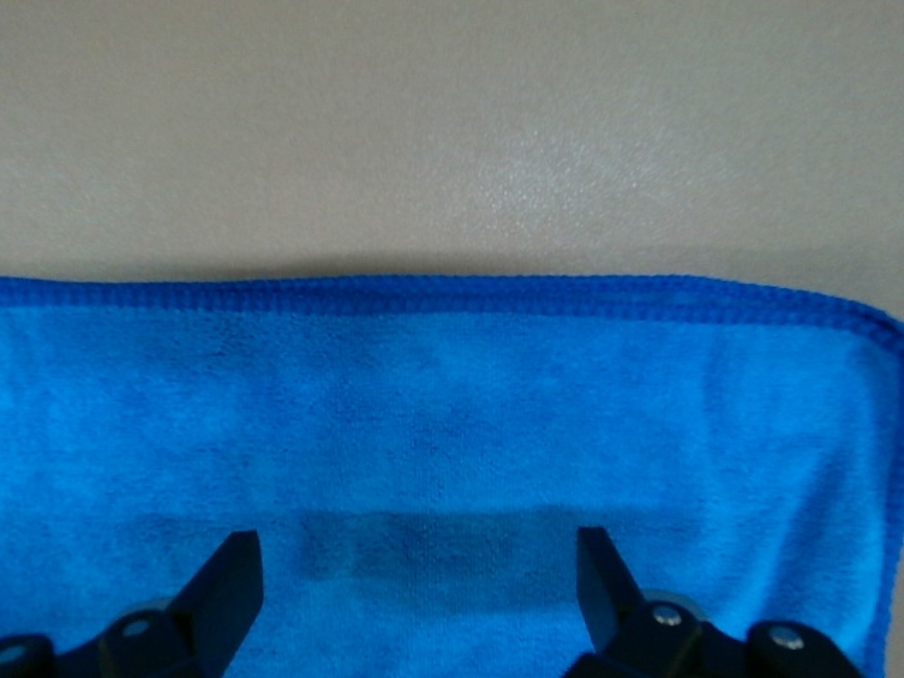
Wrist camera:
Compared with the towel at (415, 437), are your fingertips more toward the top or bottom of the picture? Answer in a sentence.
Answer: The fingertips are nearer the bottom of the picture than the towel at (415, 437).
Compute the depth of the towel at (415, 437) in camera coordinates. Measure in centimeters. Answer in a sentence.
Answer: From the viewpoint of this photo, the towel at (415, 437) is 15.9cm away.
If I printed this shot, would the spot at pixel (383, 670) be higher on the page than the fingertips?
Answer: No.
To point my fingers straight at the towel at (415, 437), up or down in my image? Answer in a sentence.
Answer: For the jaws to point directly at the towel at (415, 437), the camera frame direction is up.
